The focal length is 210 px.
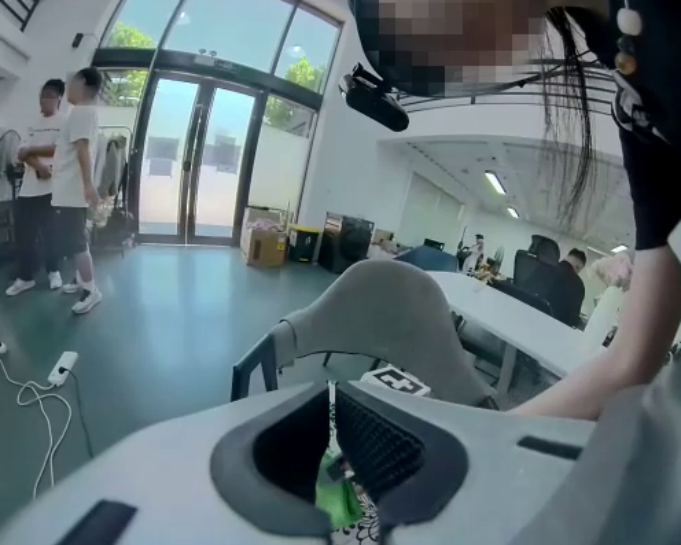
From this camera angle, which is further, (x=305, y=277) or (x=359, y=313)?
(x=305, y=277)

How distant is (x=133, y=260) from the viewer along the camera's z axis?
165.7cm

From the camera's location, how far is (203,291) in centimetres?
159.4

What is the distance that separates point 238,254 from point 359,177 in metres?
2.354

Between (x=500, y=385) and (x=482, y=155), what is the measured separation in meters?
3.840

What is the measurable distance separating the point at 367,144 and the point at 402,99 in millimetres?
1116

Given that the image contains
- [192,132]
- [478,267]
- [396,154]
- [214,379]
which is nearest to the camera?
[214,379]

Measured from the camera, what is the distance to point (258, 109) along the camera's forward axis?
7.662 feet

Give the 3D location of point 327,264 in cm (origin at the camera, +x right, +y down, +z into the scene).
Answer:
(-18.5, -12.0, 294.9)

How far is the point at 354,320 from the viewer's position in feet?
1.681

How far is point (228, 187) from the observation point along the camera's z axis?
2.540 metres

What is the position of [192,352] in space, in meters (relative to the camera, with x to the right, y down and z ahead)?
(-0.859, 0.463, 0.991)

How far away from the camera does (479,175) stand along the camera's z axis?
150.06 inches

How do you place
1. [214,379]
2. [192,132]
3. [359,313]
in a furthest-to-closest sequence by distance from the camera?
[192,132] > [214,379] > [359,313]

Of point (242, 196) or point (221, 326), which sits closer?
point (221, 326)

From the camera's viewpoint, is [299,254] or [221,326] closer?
[221,326]

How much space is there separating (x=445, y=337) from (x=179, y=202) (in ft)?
10.333

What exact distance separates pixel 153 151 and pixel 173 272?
5.440ft

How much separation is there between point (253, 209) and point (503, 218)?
6.669 metres

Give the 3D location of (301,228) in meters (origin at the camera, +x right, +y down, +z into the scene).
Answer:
(-0.544, -0.622, 2.841)

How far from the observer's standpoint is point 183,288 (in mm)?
1530

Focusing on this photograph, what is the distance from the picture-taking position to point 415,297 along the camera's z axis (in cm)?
52.3

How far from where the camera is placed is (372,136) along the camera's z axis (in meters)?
3.265
